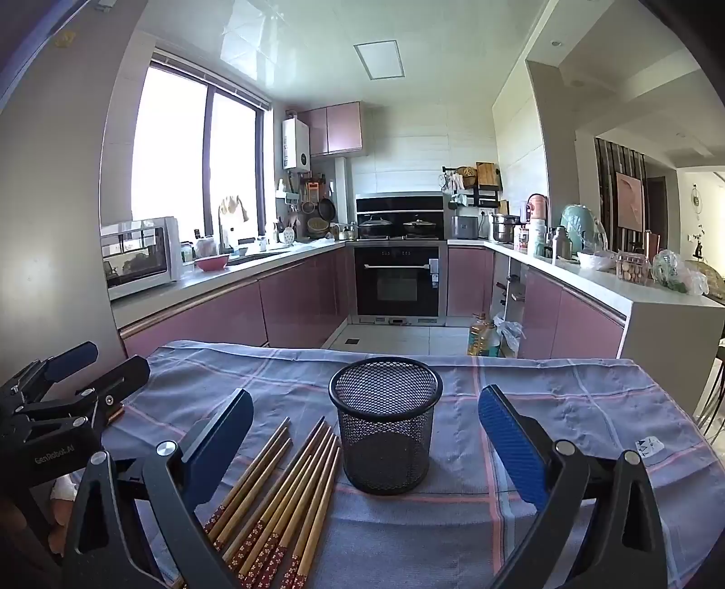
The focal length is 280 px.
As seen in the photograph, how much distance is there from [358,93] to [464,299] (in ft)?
7.23

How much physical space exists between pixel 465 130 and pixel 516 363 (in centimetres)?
290.7

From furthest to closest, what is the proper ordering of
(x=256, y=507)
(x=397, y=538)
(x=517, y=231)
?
(x=517, y=231) > (x=256, y=507) > (x=397, y=538)

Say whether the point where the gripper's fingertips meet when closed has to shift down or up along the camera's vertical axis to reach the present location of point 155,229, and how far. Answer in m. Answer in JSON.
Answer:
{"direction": "up", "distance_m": 0.329}

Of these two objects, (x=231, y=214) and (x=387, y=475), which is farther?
(x=231, y=214)

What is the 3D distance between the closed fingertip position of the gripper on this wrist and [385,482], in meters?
0.13

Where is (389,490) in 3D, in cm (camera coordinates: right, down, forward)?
(2.1, 15.0, 20.1)

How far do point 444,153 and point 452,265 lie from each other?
126.7 centimetres

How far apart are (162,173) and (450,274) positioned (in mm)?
2287

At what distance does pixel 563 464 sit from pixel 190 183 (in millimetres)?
1990

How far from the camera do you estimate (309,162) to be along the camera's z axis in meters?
2.49

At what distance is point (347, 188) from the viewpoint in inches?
108.10

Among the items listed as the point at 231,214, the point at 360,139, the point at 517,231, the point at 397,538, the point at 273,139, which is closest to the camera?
the point at 397,538

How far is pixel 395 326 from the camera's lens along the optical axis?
2.54 m

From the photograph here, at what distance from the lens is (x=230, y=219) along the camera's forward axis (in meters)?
1.45

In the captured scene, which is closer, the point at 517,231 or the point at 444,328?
the point at 517,231

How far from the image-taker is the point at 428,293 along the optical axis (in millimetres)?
2407

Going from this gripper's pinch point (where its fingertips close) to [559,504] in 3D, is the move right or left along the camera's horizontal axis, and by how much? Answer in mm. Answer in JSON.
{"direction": "right", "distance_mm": 43}

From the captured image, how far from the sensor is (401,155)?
2565 millimetres

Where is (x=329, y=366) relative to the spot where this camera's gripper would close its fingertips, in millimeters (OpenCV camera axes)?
(-53, 43, 285)

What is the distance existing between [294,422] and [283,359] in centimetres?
15.8

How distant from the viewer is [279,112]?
206.6cm

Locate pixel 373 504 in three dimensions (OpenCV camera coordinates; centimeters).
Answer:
(0.8, 15.9, 19.4)

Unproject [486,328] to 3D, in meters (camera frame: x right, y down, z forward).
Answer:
(0.797, 0.096, 1.687)

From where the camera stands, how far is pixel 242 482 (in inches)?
8.15

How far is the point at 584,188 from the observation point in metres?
1.32

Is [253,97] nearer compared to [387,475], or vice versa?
[387,475]
